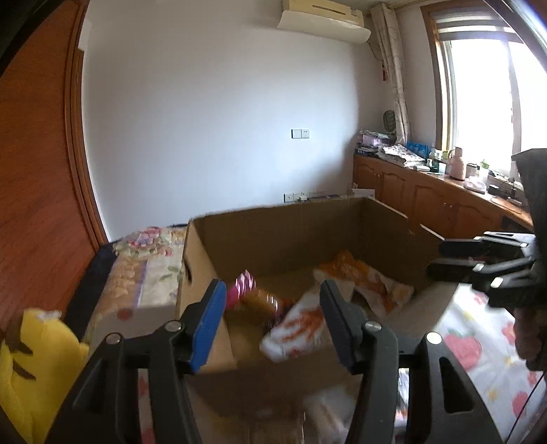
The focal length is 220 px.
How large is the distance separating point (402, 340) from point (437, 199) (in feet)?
5.01

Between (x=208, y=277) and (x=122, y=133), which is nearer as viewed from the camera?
(x=208, y=277)

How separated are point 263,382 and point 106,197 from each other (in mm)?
2061

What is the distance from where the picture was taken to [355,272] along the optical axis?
33.2 cm

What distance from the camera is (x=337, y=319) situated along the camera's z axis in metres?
0.08

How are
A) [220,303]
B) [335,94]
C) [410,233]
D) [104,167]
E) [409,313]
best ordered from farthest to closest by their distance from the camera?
[335,94], [104,167], [410,233], [409,313], [220,303]

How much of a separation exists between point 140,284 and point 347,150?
201.0 cm

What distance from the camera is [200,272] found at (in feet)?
0.79

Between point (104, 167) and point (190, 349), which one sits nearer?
point (190, 349)

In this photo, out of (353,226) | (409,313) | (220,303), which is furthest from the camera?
(353,226)

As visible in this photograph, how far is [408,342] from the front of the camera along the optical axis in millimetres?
62

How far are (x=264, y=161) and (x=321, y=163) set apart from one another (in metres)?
0.54

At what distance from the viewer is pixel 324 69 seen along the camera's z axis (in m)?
1.57

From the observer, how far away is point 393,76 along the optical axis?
1.40 meters

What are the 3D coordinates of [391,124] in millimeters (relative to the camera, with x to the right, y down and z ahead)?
(1184, -994, 1781)

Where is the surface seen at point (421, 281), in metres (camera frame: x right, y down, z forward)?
(0.209, 0.083, 0.244)

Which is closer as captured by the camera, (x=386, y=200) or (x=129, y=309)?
(x=129, y=309)

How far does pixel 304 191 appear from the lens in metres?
2.03

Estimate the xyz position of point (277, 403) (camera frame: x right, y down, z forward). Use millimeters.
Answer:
(4, 169, 150)

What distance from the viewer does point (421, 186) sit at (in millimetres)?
1270

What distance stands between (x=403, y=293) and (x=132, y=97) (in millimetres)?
1992

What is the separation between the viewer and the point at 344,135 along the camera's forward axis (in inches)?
74.42

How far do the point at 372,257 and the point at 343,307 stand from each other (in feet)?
0.99
